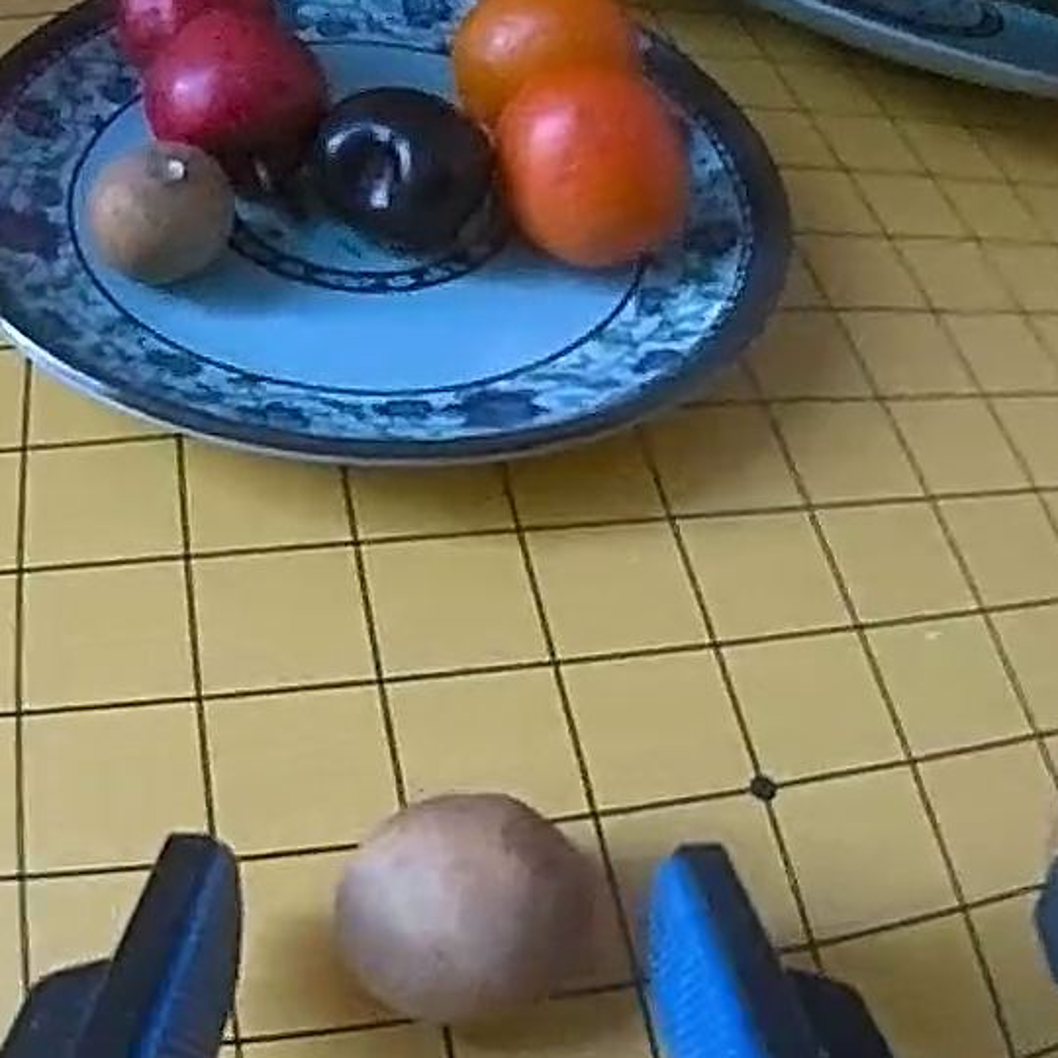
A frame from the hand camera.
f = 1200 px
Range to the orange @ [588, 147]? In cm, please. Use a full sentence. In this image, the depth of the orange @ [588, 147] is roughly 18.0 centimetres.
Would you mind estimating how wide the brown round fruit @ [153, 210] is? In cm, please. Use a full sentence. In reality, the brown round fruit @ [153, 210] is 2.3 centimetres wide.
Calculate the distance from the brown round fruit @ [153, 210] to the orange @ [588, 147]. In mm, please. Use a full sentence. distance from the brown round fruit @ [153, 210] to the orange @ [588, 147] is roughly 68 millimetres
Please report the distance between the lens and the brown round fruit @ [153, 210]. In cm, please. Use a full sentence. The brown round fruit @ [153, 210] is at a depth of 17.1 centimetres.
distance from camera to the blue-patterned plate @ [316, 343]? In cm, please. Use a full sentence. The blue-patterned plate @ [316, 343] has a depth from the camera of 18.3 centimetres.
